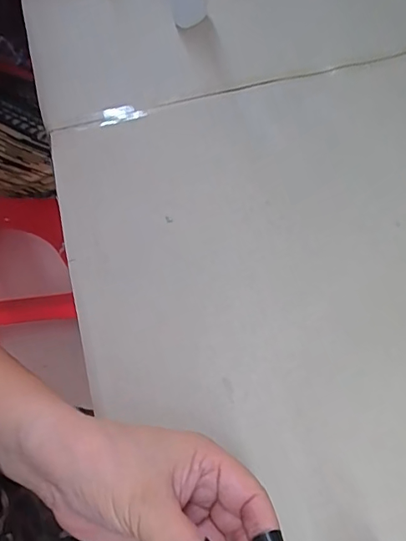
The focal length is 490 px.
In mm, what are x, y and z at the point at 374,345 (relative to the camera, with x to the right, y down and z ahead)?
(113, 50, 324)

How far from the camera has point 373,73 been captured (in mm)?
440

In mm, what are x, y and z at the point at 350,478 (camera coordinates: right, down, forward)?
(90, 127, 294)

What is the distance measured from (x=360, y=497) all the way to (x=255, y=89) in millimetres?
328

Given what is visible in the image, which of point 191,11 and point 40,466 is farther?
point 191,11

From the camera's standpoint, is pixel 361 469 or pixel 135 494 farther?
pixel 361 469

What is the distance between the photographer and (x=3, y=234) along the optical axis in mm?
1325

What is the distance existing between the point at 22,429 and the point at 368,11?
507 mm

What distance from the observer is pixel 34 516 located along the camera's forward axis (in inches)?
13.80

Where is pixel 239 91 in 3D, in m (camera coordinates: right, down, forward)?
(0.031, -0.155, 0.433)

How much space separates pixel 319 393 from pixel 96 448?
0.487 feet

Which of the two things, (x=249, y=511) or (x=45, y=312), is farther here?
(x=45, y=312)

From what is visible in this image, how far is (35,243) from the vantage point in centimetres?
136.7

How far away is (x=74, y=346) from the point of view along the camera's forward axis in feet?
3.593

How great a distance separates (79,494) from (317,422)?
6.01 inches

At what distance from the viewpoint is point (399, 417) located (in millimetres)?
307

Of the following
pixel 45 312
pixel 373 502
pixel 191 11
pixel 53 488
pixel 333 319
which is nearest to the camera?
pixel 53 488

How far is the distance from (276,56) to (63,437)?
17.73 inches

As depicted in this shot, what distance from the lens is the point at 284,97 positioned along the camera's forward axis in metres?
0.421

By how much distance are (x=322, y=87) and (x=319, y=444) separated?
29.7cm

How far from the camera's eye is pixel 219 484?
0.243 metres

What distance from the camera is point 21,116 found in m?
0.601

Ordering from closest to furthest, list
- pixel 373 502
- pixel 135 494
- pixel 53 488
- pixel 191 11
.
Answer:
1. pixel 135 494
2. pixel 53 488
3. pixel 373 502
4. pixel 191 11
